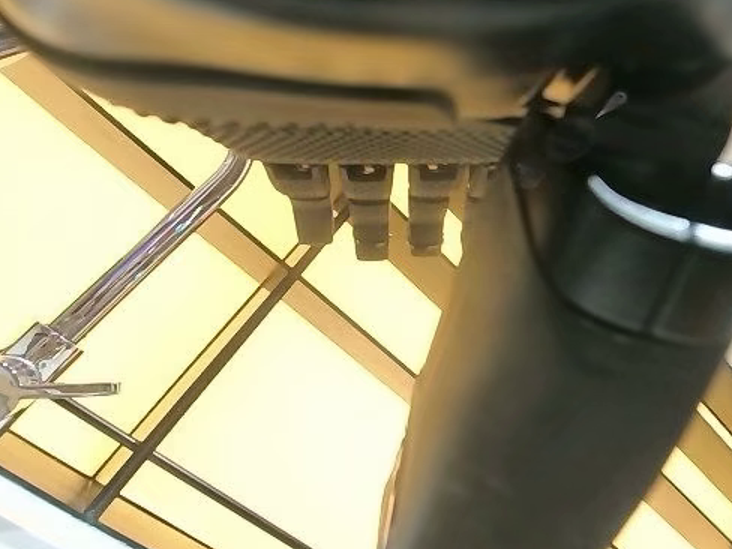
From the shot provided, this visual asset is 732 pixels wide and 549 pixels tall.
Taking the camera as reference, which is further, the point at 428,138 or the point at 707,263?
the point at 428,138

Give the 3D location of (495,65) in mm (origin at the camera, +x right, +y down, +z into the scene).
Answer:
(13, -21, 44)

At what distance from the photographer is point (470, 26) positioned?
41mm

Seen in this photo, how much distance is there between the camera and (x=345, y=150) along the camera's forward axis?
6.8 centimetres

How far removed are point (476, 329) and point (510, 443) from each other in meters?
0.02

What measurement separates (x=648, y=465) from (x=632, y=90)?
4.5 centimetres

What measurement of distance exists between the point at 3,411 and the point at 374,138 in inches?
14.16

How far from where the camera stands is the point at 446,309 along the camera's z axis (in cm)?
6.2

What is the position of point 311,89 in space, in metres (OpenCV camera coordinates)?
(-0.006, -0.020, 0.051)

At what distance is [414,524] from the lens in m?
0.07

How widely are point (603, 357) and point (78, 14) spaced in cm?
6.0

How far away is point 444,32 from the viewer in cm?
4.2

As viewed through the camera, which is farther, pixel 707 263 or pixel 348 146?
pixel 348 146

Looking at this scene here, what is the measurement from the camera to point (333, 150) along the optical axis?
2.69 inches

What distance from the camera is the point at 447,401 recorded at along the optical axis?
6.1 cm

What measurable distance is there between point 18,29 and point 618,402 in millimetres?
73

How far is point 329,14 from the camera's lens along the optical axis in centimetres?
4.2

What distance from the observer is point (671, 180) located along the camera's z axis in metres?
0.04

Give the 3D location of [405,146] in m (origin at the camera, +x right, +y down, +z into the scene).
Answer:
(0.006, -0.018, 0.063)

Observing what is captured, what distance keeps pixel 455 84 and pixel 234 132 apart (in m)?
0.03
